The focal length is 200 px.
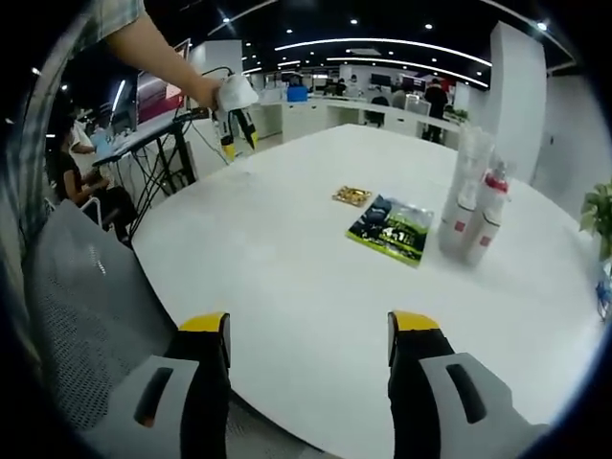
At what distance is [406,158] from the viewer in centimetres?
57.8

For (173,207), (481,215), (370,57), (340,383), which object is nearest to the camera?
(340,383)

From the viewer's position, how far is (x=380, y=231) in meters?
0.296

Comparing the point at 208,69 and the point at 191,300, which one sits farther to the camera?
the point at 208,69

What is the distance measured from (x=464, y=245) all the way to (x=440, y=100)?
408.2 cm

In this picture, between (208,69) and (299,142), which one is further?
(208,69)

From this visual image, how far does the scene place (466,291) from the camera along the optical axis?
198 millimetres

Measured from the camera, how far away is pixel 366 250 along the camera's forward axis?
0.272 meters

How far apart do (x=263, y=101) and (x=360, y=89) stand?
3.151 metres

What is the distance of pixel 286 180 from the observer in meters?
0.448

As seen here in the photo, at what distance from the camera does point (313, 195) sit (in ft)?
1.278

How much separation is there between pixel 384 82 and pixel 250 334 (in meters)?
5.937

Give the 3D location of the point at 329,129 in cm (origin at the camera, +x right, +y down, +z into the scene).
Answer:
(11.4, -47.6, 88.3)

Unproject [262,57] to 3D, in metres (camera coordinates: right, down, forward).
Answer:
(-1.197, -4.701, 3.945)

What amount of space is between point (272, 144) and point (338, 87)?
322.0 centimetres

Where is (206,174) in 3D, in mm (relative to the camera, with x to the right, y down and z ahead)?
(-1046, -569, 1891)

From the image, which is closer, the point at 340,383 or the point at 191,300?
the point at 340,383

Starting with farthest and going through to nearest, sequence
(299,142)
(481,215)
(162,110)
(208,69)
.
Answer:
(208,69)
(299,142)
(162,110)
(481,215)

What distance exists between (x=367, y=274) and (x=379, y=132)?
34.93 inches

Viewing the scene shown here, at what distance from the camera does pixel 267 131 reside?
11.633 feet

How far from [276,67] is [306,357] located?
6.309m

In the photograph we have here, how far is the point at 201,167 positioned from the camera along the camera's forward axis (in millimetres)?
1804

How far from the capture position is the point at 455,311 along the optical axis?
7.10 inches
